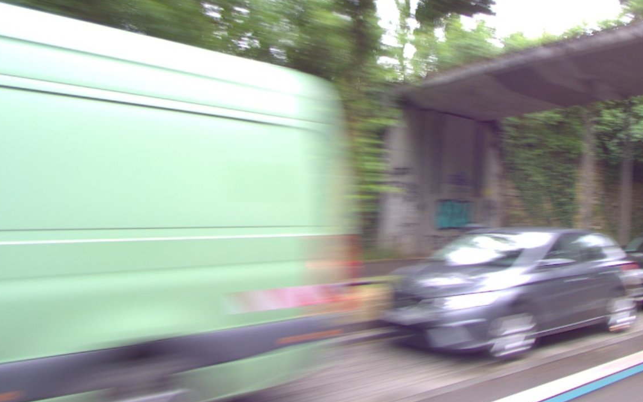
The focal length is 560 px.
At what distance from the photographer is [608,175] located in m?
24.8

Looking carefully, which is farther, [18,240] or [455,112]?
[455,112]

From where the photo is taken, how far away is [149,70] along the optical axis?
3.54m

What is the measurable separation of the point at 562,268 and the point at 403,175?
9897 millimetres

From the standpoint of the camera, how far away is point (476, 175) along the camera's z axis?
17903 millimetres

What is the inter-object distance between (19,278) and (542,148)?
2107cm

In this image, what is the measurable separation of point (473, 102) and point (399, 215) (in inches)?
150

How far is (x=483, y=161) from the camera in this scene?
17.9m

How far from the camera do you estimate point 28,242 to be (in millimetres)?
3005

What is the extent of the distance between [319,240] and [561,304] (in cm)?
364

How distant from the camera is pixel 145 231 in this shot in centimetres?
341

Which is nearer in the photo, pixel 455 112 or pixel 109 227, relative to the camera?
pixel 109 227

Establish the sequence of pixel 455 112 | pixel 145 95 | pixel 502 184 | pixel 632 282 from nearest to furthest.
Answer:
1. pixel 145 95
2. pixel 632 282
3. pixel 455 112
4. pixel 502 184

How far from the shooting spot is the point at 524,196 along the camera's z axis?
20444 millimetres

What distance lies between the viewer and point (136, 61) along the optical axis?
3512mm

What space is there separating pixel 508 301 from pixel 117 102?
466cm

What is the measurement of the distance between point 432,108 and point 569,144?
8759 mm

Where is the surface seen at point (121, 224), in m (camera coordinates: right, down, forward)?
(-1.12, 0.13, 3.30)

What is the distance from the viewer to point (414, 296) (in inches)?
241

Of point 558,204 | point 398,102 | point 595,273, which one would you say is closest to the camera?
point 595,273

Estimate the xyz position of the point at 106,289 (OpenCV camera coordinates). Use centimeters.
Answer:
(-117, 47, 322)

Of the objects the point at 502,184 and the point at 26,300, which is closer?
the point at 26,300

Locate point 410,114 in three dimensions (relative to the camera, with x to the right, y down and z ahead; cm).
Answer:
(267, -246, 1636)
